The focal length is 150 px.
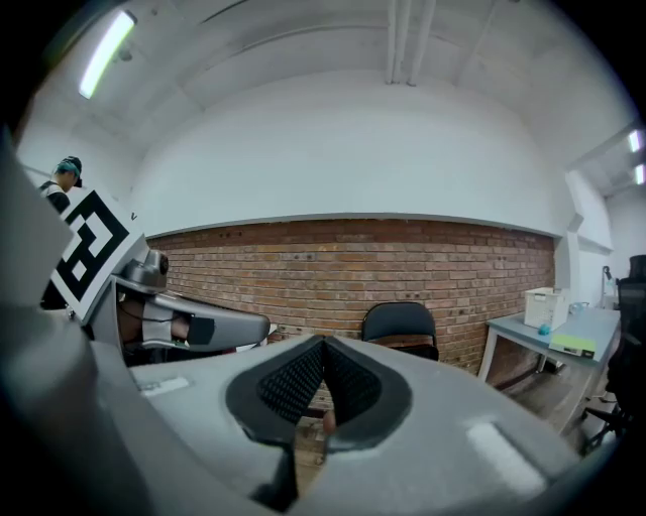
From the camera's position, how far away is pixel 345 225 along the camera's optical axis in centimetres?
92.0

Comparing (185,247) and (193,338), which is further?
(185,247)

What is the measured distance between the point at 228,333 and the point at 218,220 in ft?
3.555

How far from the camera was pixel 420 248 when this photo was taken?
0.845 metres

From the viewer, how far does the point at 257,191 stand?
2.805 ft

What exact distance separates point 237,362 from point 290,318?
3.075 feet

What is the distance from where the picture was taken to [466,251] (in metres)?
0.793

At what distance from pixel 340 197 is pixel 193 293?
140.2 centimetres

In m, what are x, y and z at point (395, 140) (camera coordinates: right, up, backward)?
(0.439, 0.757, -0.769)

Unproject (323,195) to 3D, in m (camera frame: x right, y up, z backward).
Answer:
(-0.014, 0.357, -0.801)

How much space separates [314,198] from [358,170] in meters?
0.302

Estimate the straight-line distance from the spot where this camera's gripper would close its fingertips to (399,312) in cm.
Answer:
83.4

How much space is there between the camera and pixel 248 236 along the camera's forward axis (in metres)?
1.006

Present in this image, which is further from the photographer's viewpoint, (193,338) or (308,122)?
(308,122)

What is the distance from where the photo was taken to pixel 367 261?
34.84 inches

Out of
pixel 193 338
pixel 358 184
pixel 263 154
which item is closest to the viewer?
pixel 193 338

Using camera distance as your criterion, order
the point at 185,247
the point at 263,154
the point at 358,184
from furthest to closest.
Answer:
the point at 185,247 → the point at 263,154 → the point at 358,184

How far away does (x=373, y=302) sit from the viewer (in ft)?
2.819

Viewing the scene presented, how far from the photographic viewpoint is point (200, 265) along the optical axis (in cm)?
105.5

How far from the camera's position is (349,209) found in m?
0.779

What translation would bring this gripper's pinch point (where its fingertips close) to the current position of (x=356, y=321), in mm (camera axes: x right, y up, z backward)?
(191, -323, -756)

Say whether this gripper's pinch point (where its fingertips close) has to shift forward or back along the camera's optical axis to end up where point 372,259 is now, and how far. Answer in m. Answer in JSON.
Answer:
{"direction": "forward", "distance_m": 0.775}

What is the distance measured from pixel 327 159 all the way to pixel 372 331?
101.8cm

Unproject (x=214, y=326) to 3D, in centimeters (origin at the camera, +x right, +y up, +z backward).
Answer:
(-7.7, -4.6, -8.6)

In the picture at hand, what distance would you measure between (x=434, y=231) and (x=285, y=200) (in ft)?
3.085

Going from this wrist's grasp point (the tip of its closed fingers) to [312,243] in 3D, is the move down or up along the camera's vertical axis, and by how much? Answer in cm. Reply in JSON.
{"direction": "up", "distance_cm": 15.3}

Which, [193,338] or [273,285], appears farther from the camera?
[273,285]
